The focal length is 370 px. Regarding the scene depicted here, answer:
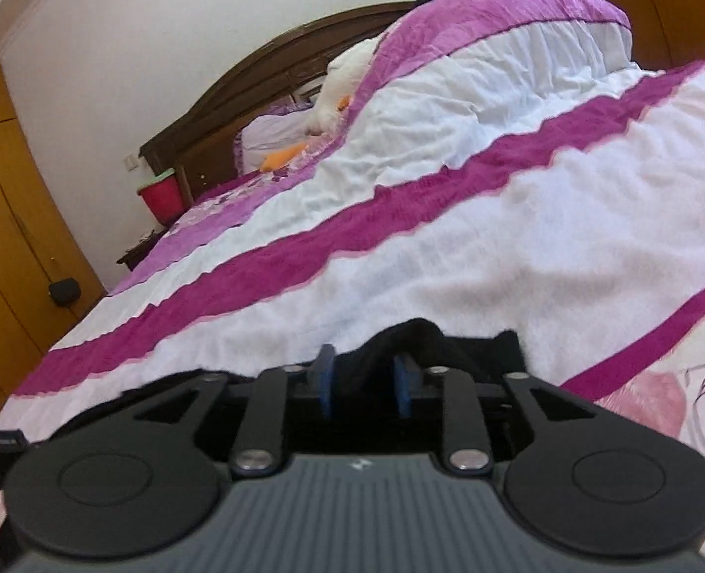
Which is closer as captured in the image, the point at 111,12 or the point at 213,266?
the point at 213,266

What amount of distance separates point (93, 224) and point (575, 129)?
275.1cm

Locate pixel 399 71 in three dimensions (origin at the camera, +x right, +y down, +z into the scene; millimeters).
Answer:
(89, -416, 625)

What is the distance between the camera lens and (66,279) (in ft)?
6.36

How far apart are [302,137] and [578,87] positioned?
1.29 m

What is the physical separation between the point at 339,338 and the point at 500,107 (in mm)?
500

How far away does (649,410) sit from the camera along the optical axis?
0.10 metres

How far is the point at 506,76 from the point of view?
52.8 cm

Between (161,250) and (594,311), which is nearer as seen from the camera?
(594,311)

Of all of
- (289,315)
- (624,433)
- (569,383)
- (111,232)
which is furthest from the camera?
(111,232)

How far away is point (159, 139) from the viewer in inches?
71.65

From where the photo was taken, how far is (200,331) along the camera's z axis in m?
0.34

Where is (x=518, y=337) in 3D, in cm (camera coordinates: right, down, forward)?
(7.9, 2.5, 16.2)

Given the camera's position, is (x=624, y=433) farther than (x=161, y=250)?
No

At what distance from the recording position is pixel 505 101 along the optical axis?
1.715 feet

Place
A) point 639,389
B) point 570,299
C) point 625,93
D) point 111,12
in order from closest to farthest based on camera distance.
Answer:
point 639,389 → point 570,299 → point 625,93 → point 111,12

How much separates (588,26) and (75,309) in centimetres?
289.3

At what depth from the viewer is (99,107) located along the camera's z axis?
5.681 feet

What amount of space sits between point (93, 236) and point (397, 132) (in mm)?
2528

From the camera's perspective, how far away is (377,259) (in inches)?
11.27

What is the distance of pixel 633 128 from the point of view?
264mm

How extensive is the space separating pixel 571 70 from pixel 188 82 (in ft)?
6.42

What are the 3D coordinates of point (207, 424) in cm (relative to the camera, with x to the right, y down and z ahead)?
(-3.1, 2.9, 7.0)
